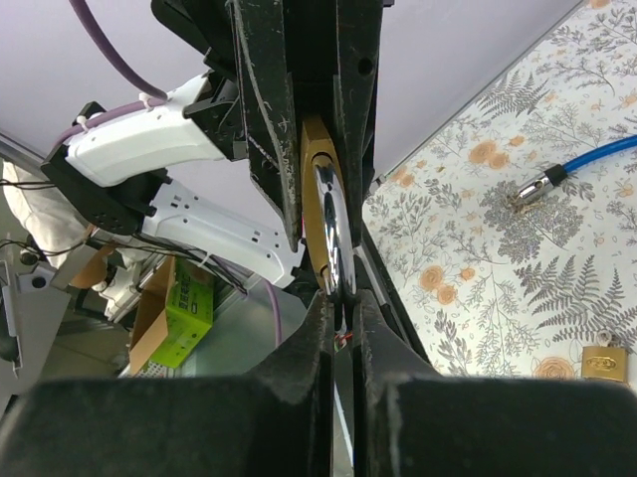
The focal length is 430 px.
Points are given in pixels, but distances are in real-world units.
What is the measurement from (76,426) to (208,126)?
0.35 metres

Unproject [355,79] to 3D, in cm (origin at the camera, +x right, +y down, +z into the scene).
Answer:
(1.7, -7.2, 19.4)

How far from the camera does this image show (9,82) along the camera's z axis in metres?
0.68

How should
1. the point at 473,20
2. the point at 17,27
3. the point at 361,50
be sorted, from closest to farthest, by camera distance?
the point at 361,50, the point at 17,27, the point at 473,20

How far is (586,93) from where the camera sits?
0.57 m

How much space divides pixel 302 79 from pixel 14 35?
2.089 feet

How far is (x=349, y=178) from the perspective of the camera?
0.606 feet

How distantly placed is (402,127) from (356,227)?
2.339 feet

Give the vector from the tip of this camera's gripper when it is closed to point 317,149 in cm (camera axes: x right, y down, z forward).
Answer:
(-1.0, -5.5, 2.0)

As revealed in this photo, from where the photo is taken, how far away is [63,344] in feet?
9.64

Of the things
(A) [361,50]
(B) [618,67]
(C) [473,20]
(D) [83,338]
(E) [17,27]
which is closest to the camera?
(A) [361,50]

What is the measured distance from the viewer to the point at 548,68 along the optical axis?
2.123ft

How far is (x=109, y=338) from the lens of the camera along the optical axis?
3000 mm

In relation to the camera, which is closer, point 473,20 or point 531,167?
point 531,167

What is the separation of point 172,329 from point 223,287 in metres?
0.16

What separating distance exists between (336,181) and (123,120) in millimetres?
327

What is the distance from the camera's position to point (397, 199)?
0.75 m

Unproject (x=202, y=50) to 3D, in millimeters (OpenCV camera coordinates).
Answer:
(-80, -131, 305)

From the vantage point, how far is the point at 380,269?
2.239ft

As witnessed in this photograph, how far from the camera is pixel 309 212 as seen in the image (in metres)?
0.17

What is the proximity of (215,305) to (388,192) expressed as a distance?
50.0 centimetres

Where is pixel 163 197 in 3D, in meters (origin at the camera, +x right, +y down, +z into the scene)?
(-0.183, -0.049, 0.524)

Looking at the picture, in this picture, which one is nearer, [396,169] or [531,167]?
[531,167]

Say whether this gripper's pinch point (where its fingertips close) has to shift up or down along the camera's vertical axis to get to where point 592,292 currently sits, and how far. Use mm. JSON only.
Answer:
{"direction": "down", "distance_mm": 37}

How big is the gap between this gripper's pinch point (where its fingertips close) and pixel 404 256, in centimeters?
52.5

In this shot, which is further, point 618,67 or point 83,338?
point 83,338

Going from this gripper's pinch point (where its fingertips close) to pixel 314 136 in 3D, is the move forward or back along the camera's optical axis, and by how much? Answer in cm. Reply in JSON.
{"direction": "forward", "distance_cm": 2.7}
